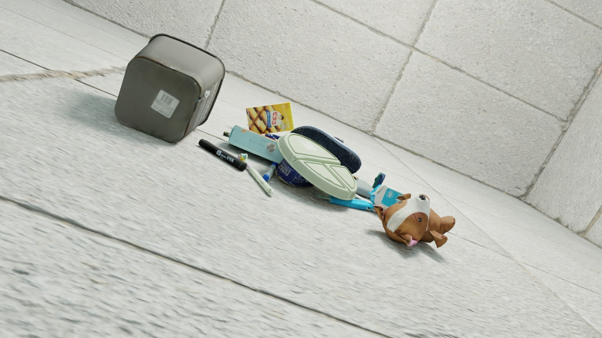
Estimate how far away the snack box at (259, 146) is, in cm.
110.3
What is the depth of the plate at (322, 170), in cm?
102.6
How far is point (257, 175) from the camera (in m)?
0.919
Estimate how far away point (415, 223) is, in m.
0.889
